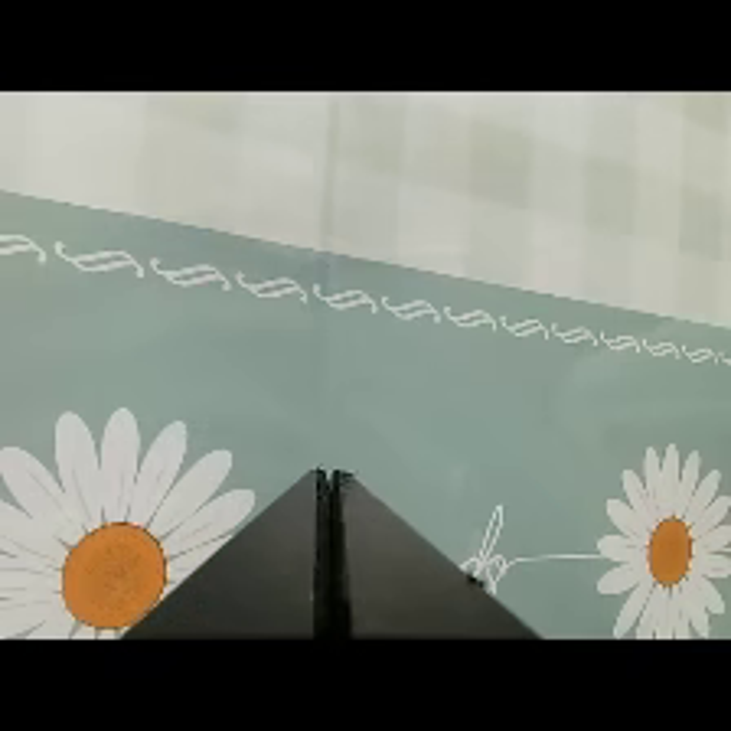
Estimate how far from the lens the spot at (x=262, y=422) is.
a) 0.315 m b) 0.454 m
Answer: a
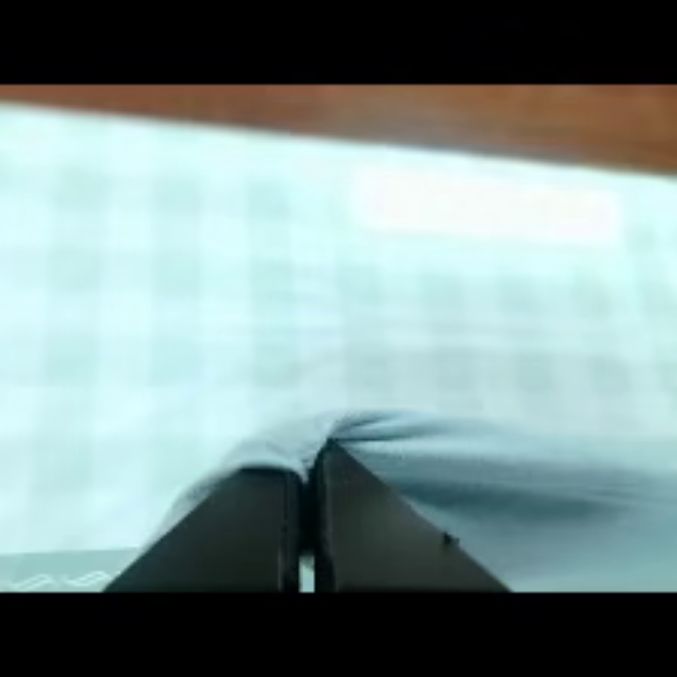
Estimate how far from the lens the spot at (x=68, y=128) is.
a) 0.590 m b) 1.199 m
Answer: a
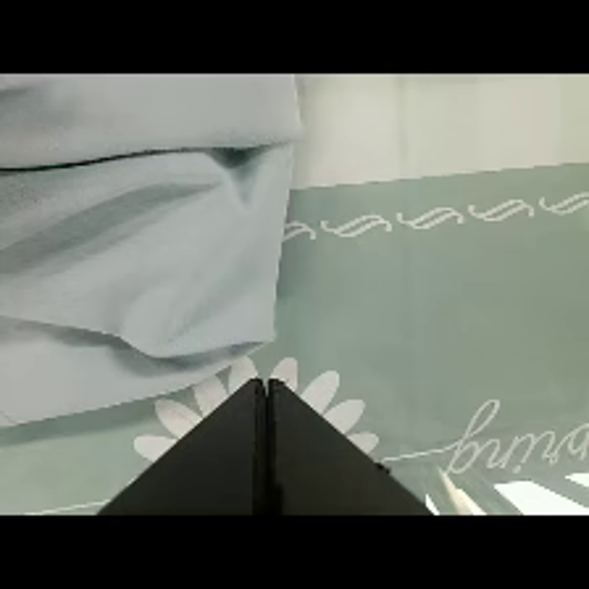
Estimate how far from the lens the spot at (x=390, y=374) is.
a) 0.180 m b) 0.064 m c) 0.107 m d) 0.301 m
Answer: d
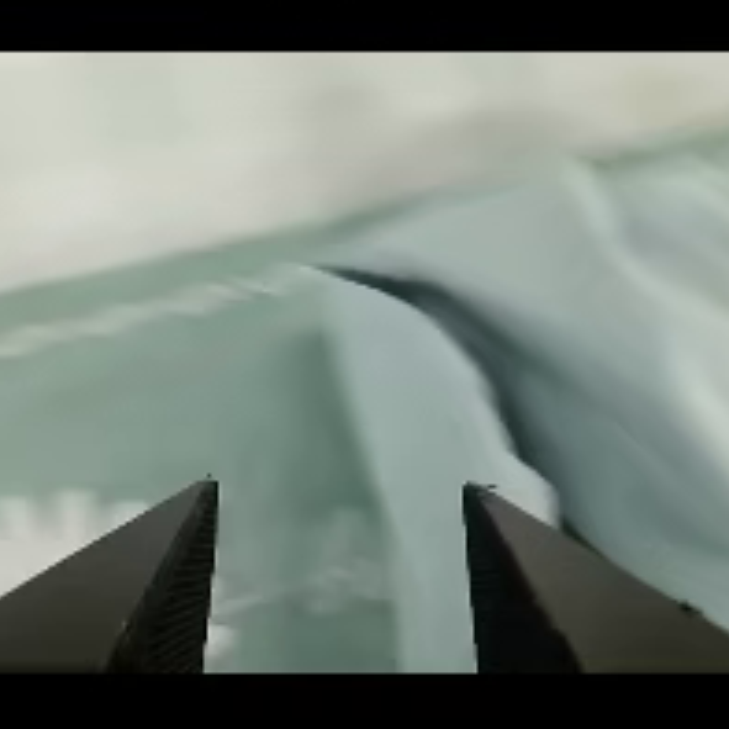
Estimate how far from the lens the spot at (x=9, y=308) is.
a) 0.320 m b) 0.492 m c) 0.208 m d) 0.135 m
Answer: a
